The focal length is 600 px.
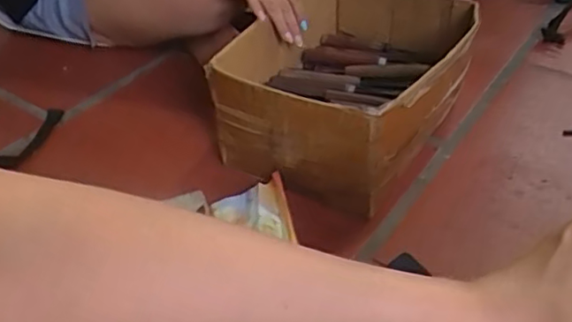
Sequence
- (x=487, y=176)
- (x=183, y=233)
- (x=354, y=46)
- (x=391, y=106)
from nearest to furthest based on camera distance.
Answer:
(x=183, y=233)
(x=391, y=106)
(x=487, y=176)
(x=354, y=46)

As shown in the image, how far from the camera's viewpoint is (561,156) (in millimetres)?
772

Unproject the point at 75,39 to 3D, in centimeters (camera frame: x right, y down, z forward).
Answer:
(-35.0, -20.3, 99.2)

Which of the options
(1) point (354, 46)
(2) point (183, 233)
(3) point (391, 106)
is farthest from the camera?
(1) point (354, 46)

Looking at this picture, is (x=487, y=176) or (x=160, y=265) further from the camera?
(x=487, y=176)

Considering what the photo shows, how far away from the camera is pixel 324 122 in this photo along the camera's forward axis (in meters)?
0.635

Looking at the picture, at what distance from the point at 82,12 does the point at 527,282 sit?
85.6 cm

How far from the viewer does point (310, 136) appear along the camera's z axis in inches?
25.91

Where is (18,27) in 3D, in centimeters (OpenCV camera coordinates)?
(-46.8, -23.3, 104.2)

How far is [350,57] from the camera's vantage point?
84.2cm

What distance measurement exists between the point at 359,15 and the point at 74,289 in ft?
2.385

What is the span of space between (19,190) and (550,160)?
2.297ft

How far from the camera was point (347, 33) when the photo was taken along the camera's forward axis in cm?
92.0

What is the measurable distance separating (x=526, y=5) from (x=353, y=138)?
66.6cm

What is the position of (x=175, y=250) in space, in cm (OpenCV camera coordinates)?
(-4.6, 3.7, 24.9)

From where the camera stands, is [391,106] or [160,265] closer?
[160,265]

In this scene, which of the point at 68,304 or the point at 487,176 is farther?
the point at 487,176

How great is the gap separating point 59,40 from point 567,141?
2.689 feet

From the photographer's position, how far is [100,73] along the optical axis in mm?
1036

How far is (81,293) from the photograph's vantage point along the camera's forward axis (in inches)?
9.15

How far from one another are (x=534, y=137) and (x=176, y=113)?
512 mm

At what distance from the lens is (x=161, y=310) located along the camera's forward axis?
9.59 inches

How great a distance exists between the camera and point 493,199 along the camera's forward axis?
752mm
